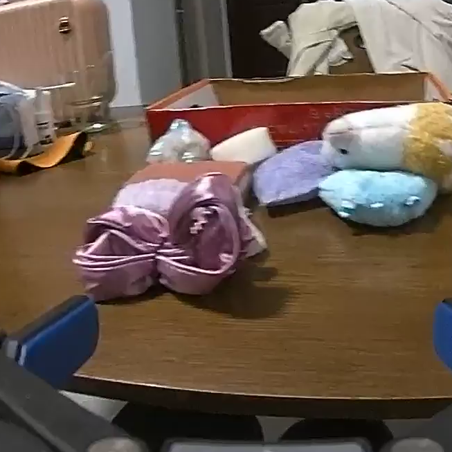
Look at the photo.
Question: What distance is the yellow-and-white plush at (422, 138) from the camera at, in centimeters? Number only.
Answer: 38.6

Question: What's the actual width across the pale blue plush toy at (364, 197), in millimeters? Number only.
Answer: 42

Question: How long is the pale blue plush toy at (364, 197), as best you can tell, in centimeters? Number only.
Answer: 9.0

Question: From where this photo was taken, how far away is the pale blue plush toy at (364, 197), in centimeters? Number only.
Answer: 37.6

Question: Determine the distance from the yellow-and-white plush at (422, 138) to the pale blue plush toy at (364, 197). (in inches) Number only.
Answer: 2.6

